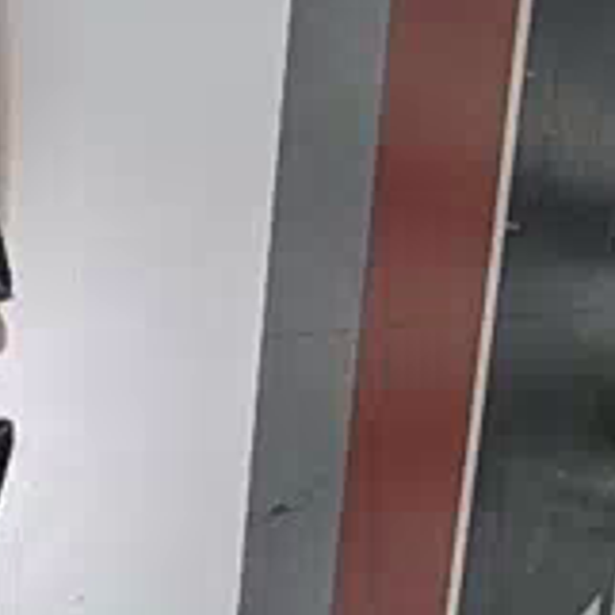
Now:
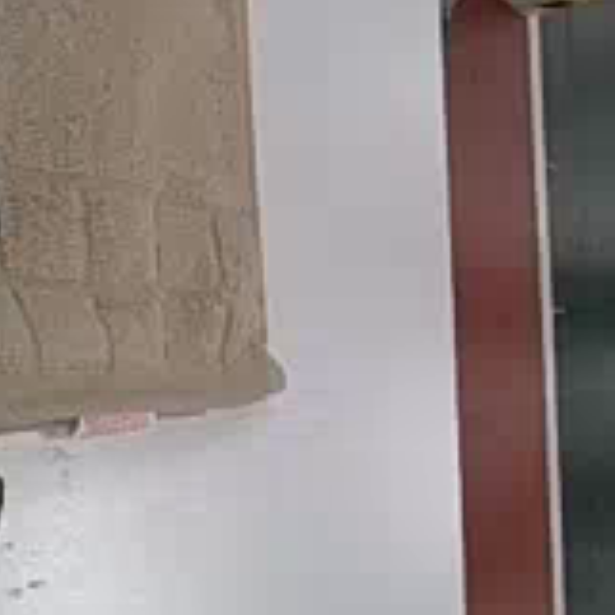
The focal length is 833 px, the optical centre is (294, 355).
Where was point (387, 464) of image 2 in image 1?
[157, 412]
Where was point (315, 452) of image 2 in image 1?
[53, 399]
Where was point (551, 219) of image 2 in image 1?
[521, 129]
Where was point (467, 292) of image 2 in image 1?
[419, 194]
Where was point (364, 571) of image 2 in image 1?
[110, 523]
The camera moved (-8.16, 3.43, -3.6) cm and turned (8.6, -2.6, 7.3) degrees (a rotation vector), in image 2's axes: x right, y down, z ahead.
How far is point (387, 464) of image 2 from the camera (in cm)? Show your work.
Match in image 1: (157, 412)
Lens distortion: small
With the camera's turn undone = (157, 412) rotated by (-8.6, 2.6, -7.3) degrees = (209, 554)
Disparity in x = 209 - 387 = -178 px
Pixels from centre = 209 - 294 = -85 px
Depth = (focal length × move right - pixels from centre × move ahead) / disparity = (833 × (-8.16) - (-85) × (-3.6)) / (-178) = (-6797.28 - 306) / (-178) = -7103.28 / (-178) = 39.9 cm
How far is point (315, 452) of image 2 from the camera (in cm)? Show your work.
Match in image 1: (53, 399)
Lens distortion: small
With the camera's turn undone = (53, 399) rotated by (-8.6, 2.6, -7.3) degrees = (104, 553)
Disparity in x = 104 - 315 = -211 px
Pixels from centre = 104 - 294 = -190 px
Depth = (focal length × move right - pixels from centre × move ahead) / disparity = (833 × (-8.16) - (-190) × (-3.6)) / (-211) = (-6797.28 - 684) / (-211) = -7481.28 / (-211) = 35.5 cm
